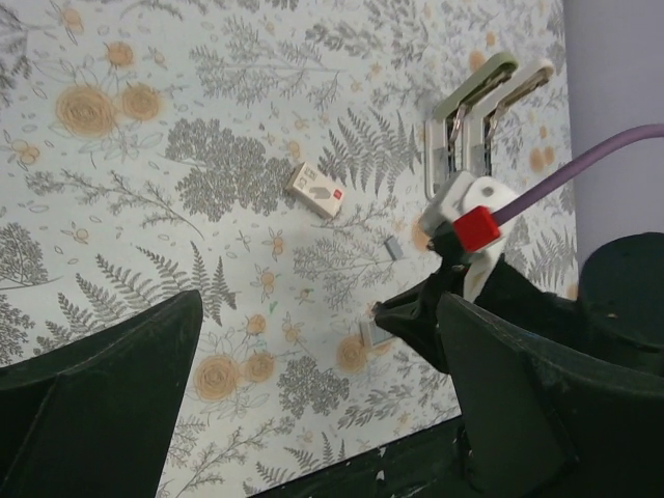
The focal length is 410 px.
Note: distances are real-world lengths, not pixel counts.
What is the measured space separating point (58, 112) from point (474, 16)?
53.7cm

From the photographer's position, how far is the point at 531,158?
2.058 ft

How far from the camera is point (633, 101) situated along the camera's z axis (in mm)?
656

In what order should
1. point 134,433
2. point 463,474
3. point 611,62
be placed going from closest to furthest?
point 134,433, point 463,474, point 611,62

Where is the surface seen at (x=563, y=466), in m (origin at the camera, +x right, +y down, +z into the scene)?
(0.044, 0.039, 0.073)

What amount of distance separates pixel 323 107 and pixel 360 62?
7.8 centimetres

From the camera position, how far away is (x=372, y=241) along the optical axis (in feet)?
1.482

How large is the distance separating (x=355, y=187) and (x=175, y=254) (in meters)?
0.201

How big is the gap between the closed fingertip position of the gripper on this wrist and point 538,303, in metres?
0.173

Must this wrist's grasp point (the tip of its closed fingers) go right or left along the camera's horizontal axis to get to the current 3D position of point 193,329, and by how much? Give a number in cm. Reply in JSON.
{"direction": "left", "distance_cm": 4.4}

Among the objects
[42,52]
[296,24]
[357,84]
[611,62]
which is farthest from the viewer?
[611,62]

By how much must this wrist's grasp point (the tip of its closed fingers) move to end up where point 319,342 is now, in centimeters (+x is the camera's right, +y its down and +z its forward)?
(-0.4, 7.3, 26.2)

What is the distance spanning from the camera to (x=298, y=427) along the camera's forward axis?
395mm

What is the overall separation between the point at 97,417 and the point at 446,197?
19.3cm

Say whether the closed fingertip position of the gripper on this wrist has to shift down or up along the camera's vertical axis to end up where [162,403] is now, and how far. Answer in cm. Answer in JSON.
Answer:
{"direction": "down", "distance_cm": 2.5}

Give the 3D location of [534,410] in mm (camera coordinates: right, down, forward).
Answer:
(43, 32, 83)

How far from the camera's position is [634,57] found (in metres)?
0.653

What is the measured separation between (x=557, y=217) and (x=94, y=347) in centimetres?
72.2

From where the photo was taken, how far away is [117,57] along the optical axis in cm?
31.9

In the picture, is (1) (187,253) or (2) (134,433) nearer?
(2) (134,433)

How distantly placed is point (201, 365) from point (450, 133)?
14.78 inches

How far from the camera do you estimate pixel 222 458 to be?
35.4cm

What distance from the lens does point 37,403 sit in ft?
0.213

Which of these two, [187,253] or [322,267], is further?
[322,267]

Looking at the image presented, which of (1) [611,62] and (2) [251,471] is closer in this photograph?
(2) [251,471]

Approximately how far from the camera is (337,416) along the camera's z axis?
0.420 metres

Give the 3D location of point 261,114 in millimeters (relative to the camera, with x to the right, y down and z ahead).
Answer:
(-59, -131, 385)
